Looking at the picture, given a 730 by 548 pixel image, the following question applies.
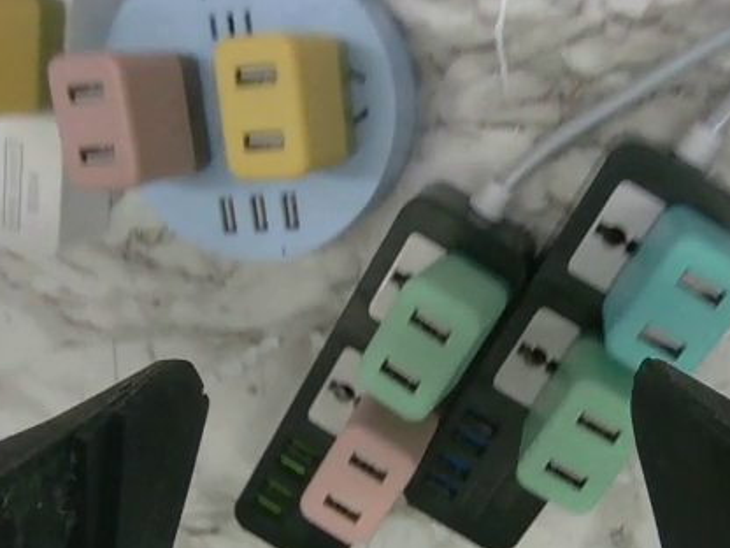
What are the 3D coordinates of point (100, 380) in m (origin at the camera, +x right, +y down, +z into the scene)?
(-0.116, 0.047, 0.350)

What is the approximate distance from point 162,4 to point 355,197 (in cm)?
9.1

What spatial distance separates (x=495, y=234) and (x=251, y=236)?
0.288ft

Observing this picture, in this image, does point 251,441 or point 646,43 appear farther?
point 251,441

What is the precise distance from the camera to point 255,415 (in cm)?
33.2

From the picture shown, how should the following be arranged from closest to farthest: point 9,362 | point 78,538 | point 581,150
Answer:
point 78,538 < point 581,150 < point 9,362

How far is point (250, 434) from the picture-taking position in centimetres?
33.6

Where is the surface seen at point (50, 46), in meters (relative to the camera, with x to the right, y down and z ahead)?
(-0.104, -0.076, 0.264)

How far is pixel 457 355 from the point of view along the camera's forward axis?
0.215m

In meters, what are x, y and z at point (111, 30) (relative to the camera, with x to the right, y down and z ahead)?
(-0.093, -0.090, 0.291)

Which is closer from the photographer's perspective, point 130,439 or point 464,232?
point 130,439

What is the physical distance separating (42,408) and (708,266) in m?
0.301

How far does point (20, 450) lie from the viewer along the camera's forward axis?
0.338 feet

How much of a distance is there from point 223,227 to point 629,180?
0.466 ft

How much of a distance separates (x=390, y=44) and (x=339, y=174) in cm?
4.6

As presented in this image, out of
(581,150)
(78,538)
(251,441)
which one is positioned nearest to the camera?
(78,538)

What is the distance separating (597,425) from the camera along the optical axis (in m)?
0.211

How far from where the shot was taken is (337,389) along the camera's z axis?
282 mm

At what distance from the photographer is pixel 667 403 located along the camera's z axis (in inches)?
4.75

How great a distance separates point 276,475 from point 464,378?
0.087 metres

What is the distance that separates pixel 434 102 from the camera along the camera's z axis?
274 mm

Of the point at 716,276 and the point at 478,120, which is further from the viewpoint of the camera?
the point at 478,120

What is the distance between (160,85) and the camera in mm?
241
